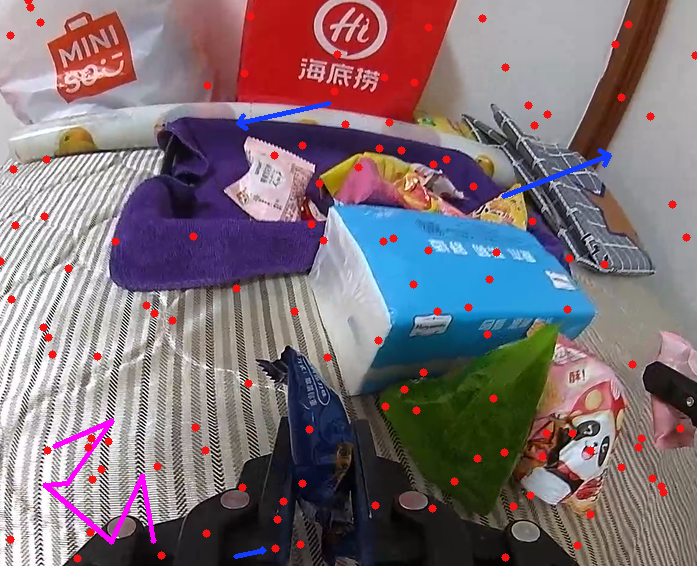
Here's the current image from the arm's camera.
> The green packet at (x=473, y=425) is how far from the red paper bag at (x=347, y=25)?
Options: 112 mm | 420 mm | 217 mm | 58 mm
420 mm
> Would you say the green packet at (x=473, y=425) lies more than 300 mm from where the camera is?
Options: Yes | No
No
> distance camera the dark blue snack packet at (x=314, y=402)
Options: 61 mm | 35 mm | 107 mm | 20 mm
107 mm
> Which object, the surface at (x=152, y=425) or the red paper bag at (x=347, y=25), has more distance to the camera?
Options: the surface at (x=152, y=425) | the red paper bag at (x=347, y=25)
the red paper bag at (x=347, y=25)
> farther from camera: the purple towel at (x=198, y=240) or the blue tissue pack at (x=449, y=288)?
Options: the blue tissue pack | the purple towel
the purple towel
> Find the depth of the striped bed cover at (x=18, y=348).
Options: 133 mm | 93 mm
133 mm
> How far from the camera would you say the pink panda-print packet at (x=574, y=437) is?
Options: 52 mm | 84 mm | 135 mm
135 mm
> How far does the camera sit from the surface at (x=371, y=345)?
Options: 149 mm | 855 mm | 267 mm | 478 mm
149 mm
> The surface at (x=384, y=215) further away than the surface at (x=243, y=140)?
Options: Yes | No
No
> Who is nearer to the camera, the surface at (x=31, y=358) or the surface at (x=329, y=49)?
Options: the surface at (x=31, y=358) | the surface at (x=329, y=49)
the surface at (x=31, y=358)
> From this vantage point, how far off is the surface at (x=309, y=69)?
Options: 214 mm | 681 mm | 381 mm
381 mm
